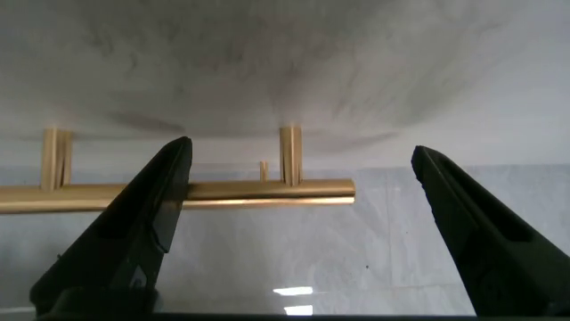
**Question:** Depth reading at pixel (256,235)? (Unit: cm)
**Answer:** Approximately 49.5 cm

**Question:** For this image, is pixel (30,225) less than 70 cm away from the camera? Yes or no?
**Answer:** Yes

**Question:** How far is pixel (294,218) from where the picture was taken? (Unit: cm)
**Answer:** Approximately 50.5 cm

